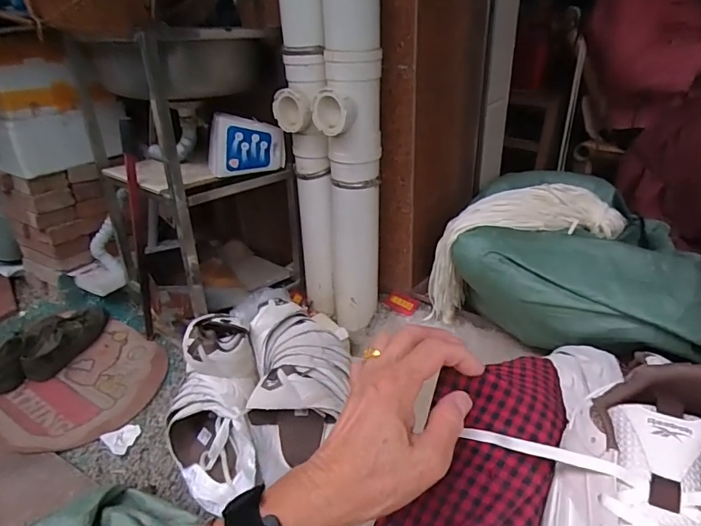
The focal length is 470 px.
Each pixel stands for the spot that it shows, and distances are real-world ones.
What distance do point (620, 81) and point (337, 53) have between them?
0.728m

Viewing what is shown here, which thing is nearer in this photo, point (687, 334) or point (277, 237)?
point (687, 334)

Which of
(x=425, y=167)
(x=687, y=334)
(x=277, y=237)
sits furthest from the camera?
(x=277, y=237)

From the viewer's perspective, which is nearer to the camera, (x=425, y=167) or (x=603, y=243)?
(x=603, y=243)

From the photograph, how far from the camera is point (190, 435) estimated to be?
94.1cm

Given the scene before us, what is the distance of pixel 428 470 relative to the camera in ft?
0.928

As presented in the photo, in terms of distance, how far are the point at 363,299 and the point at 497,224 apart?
1.275ft

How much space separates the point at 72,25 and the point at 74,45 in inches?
1.57

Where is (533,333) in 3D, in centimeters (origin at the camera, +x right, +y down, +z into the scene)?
(37.2, 14.4, 95.0)

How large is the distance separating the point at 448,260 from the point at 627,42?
68.8 centimetres

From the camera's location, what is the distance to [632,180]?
120.2 cm

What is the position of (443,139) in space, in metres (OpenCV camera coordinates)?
(0.215, -0.286, 1.079)

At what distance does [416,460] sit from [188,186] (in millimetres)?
905

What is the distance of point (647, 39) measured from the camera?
1.078 metres

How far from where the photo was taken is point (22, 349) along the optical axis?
3.798 ft

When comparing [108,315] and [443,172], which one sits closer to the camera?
[443,172]

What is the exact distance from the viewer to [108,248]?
1.333 meters

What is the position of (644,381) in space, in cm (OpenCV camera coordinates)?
(22.0, 8.9, 35.1)

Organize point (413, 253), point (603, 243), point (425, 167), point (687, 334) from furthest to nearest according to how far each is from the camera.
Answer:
point (413, 253)
point (425, 167)
point (603, 243)
point (687, 334)

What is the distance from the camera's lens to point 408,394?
0.295m

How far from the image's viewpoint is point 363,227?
1.126 m

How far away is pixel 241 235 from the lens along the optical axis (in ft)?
5.024

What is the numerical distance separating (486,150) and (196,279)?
908mm
